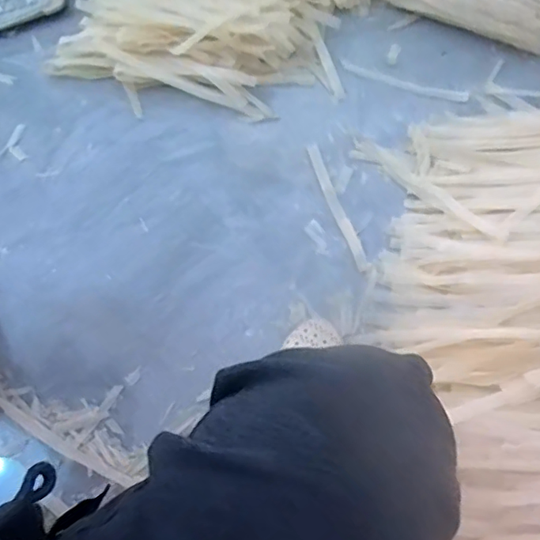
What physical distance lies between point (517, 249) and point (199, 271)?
0.465m

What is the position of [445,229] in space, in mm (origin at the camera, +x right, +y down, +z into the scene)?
(262, -58, 822)

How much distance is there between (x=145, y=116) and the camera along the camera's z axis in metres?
0.980

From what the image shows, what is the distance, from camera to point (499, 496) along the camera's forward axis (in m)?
0.588

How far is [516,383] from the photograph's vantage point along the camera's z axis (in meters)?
0.658

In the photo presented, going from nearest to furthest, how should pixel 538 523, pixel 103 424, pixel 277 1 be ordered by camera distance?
pixel 538 523
pixel 103 424
pixel 277 1

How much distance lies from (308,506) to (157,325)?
0.599 metres

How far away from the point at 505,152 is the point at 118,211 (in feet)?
2.051

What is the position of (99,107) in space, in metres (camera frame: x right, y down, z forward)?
(-0.312, -0.293, 1.012)

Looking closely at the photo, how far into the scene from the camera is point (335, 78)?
3.323 ft

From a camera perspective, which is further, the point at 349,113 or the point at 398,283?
the point at 349,113

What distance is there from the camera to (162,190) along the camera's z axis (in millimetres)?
913

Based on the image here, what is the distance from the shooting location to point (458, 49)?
3.380ft

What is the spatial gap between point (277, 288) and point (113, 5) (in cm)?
58.3

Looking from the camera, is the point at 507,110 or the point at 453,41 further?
the point at 453,41

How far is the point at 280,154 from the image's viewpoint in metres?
0.924

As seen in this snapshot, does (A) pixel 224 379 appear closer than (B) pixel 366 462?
No

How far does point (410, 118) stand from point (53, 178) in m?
0.620

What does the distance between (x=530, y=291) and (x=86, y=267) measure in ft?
2.125

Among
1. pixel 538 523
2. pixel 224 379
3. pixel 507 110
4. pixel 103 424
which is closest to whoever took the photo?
pixel 224 379

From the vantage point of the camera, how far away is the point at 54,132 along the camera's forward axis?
990 millimetres

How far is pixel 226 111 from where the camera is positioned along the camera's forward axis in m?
0.972

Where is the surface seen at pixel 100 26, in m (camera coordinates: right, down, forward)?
(-0.302, -0.431, 0.997)
